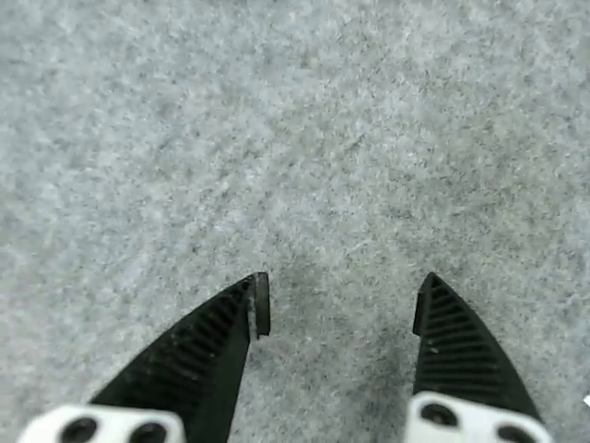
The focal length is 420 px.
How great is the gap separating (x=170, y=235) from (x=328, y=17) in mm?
93

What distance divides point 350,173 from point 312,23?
2.11 inches

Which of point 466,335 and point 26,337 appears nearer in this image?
point 466,335

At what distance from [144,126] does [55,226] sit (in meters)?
0.042

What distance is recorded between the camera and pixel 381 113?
149mm

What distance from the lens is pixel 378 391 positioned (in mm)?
146

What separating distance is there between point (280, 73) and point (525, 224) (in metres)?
0.104

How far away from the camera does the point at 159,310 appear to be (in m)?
0.138

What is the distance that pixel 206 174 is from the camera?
0.141 meters

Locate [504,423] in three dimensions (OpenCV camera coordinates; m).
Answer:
(0.038, 0.035, 0.072)

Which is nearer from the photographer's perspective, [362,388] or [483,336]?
[483,336]

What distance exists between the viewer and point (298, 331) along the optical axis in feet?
0.470

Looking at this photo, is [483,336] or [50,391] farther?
[50,391]

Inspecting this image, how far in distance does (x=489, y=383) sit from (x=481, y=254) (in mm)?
76

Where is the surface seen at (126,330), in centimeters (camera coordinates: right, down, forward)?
(-5.1, 3.7, 13.6)

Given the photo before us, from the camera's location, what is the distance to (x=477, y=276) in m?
0.151

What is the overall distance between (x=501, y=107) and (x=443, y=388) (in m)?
0.113

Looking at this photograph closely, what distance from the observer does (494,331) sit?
5.97 inches

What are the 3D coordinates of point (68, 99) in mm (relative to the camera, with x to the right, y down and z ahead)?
(-69, -38, 135)

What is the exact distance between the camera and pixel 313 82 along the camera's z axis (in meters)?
0.146

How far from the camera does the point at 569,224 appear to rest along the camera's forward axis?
0.157m
